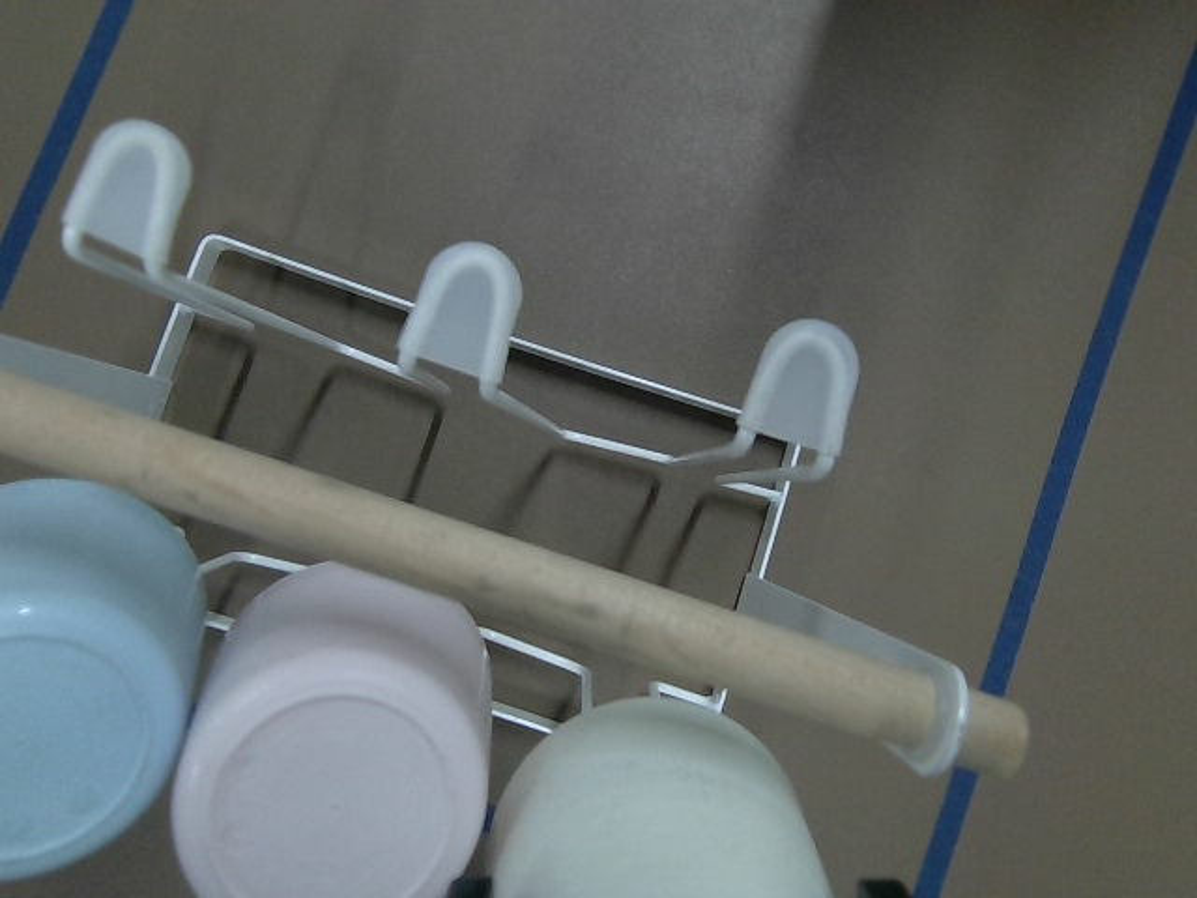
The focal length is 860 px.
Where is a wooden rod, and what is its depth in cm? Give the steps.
Pixel: (659, 627)
Opposite edges: (450, 593), (473, 526)
Size in the image = √((473 - 450)² + (593 - 526)²) = 71 px
Physical size ≈ 1.2 cm
Distance = focal length × physical size / size in the image = 860 × 1.2 / 71 = 14.5 cm
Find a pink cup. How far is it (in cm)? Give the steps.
Pixel: (333, 762)
Opposite edges: (191, 730), (489, 730)
Size in the image = 489 - 191 = 298 px
Physical size ≈ 5.5 cm
Distance = focal length × physical size / size in the image = 860 × 5.5 / 298 = 15.9 cm
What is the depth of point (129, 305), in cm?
31.8
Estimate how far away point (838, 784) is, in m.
0.322
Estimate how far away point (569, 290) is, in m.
0.327
